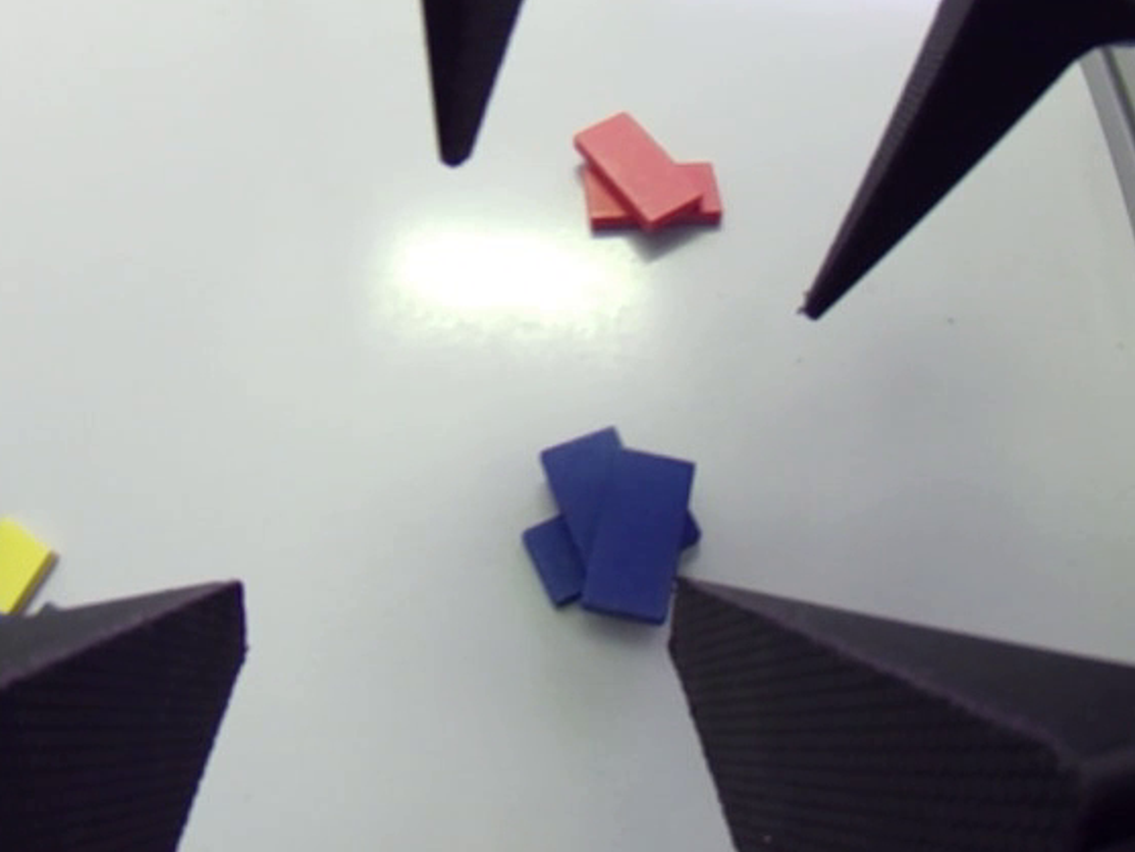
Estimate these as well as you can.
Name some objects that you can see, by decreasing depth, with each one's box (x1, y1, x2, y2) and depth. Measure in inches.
1. red block: [575, 112, 699, 230], 11.2 in
2. blue block: [540, 428, 701, 556], 9.2 in
3. blue block: [522, 516, 585, 607], 9.0 in
4. blue block: [583, 450, 695, 624], 8.7 in

